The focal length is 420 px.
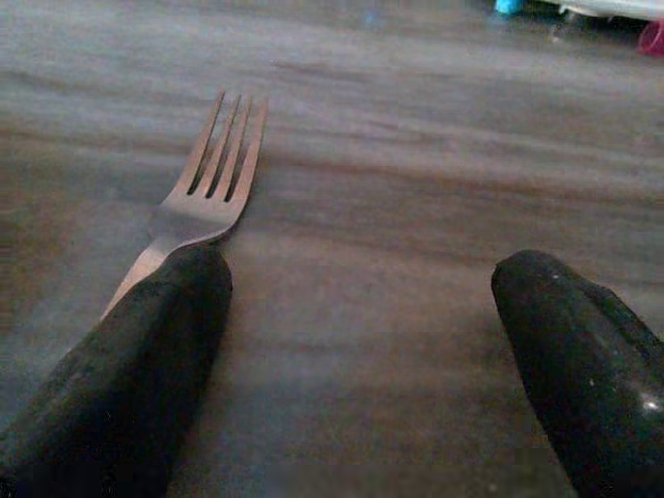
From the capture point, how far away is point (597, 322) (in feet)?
0.224

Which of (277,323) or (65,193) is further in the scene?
(65,193)

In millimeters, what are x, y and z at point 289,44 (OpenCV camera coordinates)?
(-21, -103, 217)

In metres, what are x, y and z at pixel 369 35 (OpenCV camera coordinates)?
(0.022, -0.115, 0.234)

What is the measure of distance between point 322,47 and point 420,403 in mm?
187

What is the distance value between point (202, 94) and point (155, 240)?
8.4 cm

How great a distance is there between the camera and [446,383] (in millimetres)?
94

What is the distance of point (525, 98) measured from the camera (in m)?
0.200

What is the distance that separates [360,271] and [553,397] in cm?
5.6

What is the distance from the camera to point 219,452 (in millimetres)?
80

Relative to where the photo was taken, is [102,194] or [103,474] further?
[102,194]

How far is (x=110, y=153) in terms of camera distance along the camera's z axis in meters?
0.141

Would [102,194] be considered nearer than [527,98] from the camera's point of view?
Yes

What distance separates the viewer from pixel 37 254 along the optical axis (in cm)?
10.9

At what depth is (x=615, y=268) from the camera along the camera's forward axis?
0.415 ft

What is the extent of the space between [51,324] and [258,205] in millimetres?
61

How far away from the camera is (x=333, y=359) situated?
96 mm

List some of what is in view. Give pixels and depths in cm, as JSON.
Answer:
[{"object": "fork", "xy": [208, 197], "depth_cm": 13.1}, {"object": "grey table", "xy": [415, 260], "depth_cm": 12.0}]
